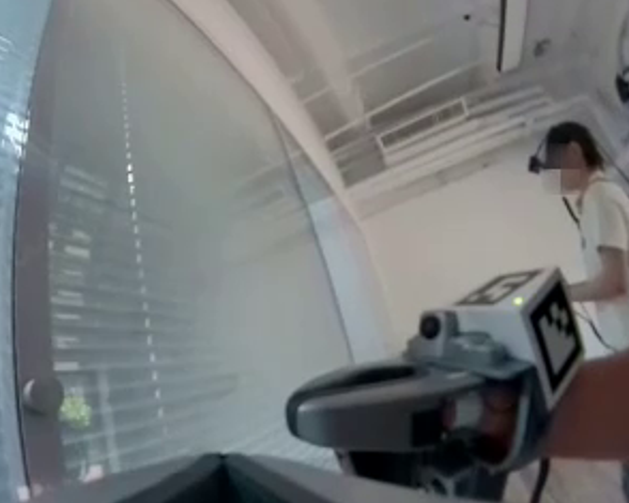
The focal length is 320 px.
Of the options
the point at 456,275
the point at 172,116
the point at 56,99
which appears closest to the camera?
the point at 56,99

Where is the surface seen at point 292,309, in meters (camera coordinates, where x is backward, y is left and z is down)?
(-0.831, 0.054, 0.147)

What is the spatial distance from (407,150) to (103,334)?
356.1cm

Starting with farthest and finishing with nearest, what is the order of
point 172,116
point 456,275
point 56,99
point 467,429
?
point 456,275 > point 172,116 > point 56,99 > point 467,429

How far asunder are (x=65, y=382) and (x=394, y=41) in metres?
3.30

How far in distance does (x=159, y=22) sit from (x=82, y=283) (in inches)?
35.42

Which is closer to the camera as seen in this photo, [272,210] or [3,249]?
[3,249]

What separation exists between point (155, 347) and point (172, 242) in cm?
18.5

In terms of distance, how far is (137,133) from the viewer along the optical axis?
49.3 centimetres

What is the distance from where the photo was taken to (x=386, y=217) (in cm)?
352.5

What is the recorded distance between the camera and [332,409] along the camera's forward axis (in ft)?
0.48

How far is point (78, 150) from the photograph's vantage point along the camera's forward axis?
0.34 meters

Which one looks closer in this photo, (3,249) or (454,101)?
(3,249)

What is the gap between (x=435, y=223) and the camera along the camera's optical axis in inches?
133.36

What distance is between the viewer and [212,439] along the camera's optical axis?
0.38m

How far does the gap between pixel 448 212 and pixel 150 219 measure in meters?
3.37

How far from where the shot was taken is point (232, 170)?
82.0 centimetres

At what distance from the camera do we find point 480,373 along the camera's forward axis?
0.17 meters

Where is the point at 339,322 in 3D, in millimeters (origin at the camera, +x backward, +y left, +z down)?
(-1221, -97, 260)

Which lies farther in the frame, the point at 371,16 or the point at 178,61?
the point at 371,16

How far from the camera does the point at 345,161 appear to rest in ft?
11.96

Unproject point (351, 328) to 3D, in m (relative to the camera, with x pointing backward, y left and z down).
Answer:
(-1.357, -0.162, 0.314)

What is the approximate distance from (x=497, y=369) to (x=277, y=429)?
1.582ft
